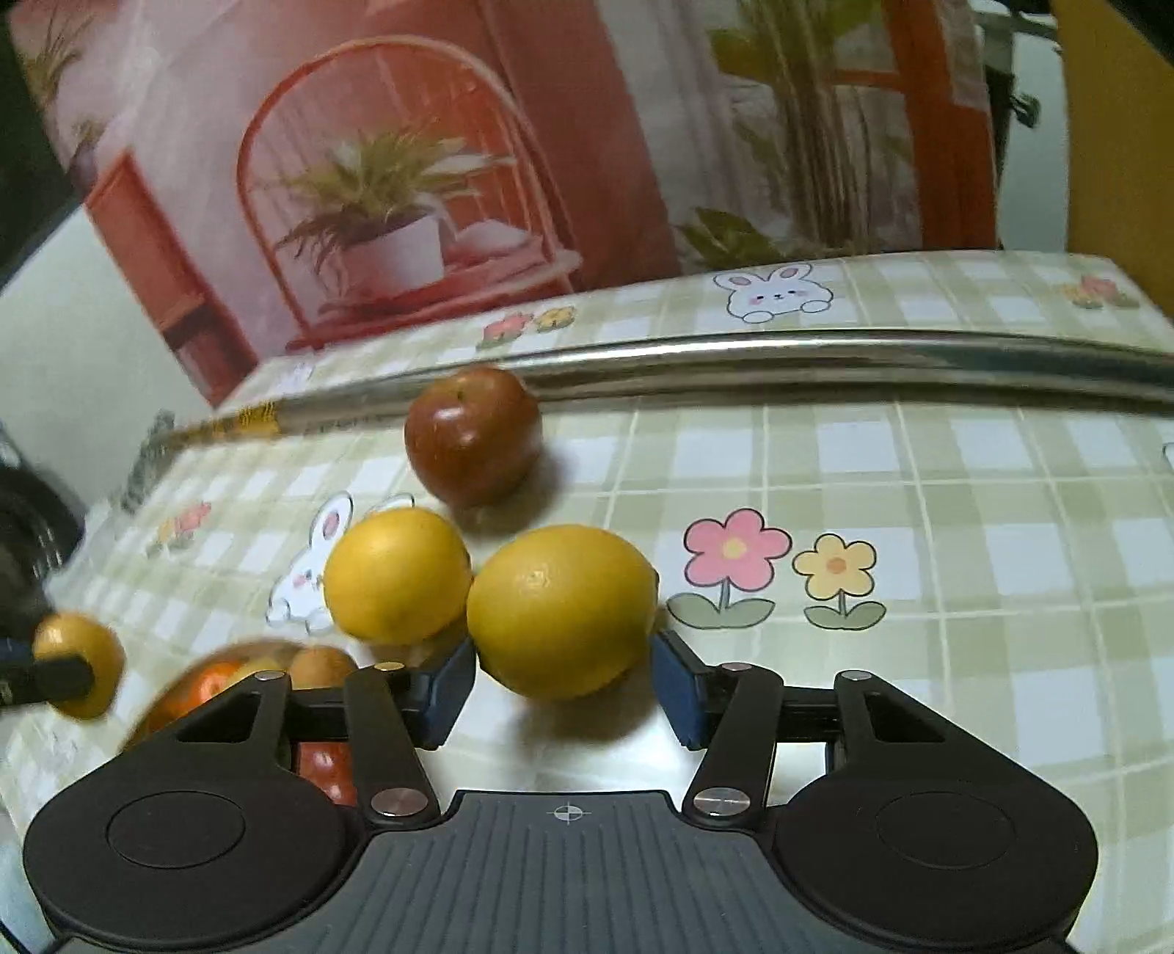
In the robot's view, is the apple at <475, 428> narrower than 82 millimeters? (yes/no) yes
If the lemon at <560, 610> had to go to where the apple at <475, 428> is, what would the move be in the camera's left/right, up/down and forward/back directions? left by 38 millimeters, up by 59 millimeters, forward by 104 millimeters
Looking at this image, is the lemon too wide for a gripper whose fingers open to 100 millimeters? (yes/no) no
